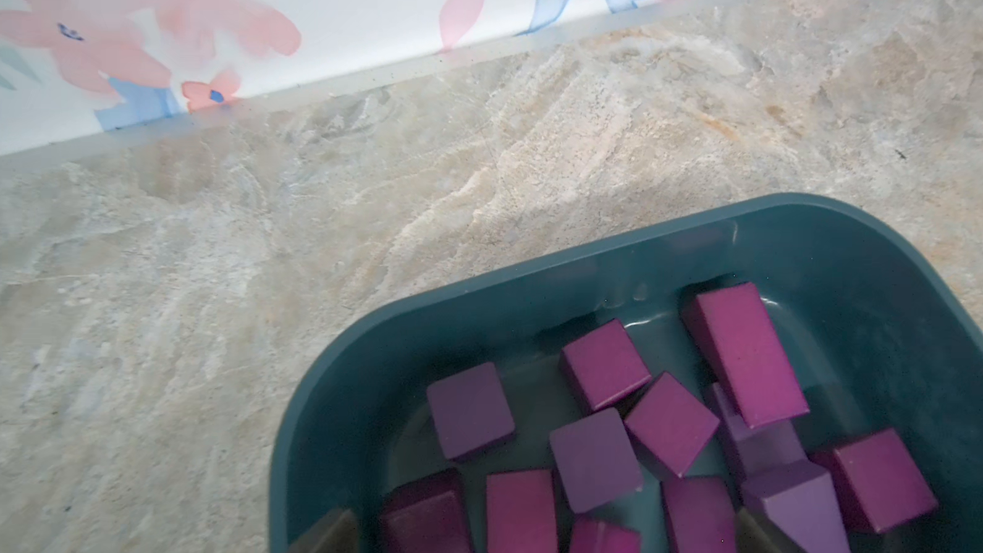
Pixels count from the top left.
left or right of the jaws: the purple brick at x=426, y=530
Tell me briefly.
Aligning the TCP with the purple brick at x=426, y=530 requires a shift to the left.
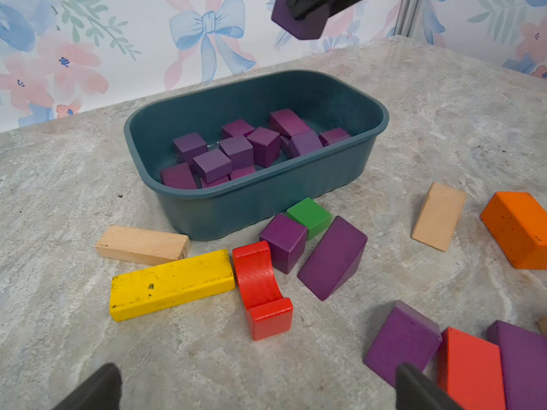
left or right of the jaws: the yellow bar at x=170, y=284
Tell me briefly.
Aligning the TCP with the yellow bar at x=170, y=284 requires a shift to the left.
